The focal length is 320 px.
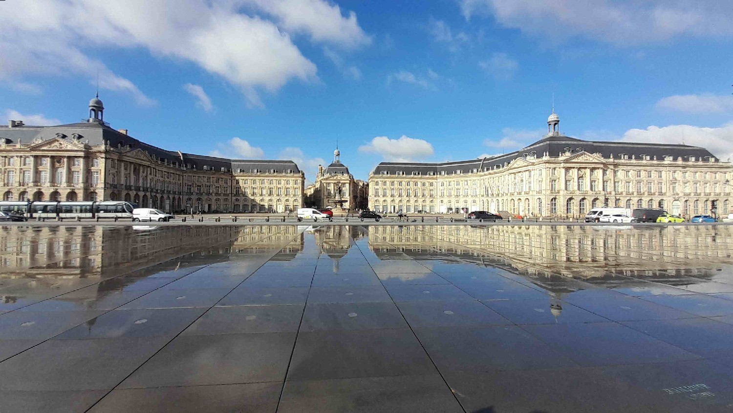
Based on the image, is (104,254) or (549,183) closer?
(104,254)

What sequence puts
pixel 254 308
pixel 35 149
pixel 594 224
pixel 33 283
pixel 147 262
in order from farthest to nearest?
1. pixel 35 149
2. pixel 594 224
3. pixel 147 262
4. pixel 33 283
5. pixel 254 308

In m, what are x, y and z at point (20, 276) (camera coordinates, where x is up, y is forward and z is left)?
(-1.95, 9.02, 9.63)

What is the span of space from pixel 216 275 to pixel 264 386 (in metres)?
6.63

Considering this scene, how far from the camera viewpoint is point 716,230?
31.3m

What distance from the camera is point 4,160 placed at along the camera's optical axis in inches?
2657

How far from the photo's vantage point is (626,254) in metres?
14.1

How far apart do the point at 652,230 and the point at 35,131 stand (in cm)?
10724

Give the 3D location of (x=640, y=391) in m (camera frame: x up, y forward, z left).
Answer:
(-2.02, 3.56, -3.01)

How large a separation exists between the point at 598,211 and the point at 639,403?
6669 cm

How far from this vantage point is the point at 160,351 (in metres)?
4.47

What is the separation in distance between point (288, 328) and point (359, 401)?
2.34m

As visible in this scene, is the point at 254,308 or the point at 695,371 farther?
the point at 254,308

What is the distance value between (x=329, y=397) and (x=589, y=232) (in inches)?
1206

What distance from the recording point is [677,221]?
4844cm

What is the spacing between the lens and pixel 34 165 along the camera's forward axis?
67500mm

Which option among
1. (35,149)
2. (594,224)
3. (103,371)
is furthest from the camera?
(35,149)

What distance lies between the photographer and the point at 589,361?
13.9ft

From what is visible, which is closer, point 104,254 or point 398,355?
point 398,355

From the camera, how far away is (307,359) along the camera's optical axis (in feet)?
14.0

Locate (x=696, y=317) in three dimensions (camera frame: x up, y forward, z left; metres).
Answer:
(-2.03, 5.93, -6.04)

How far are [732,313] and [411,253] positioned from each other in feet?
31.0

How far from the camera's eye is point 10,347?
4566mm
